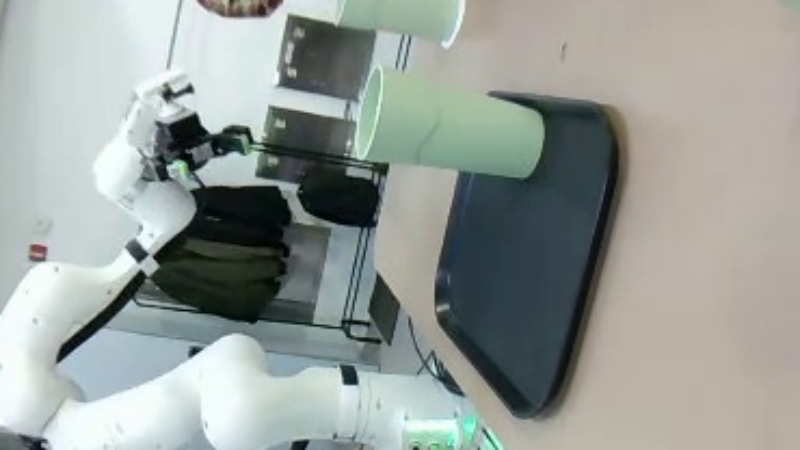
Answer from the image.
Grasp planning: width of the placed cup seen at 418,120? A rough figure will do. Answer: 71 mm
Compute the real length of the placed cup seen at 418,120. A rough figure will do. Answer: 171 mm
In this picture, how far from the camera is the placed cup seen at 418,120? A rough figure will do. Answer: 650 mm
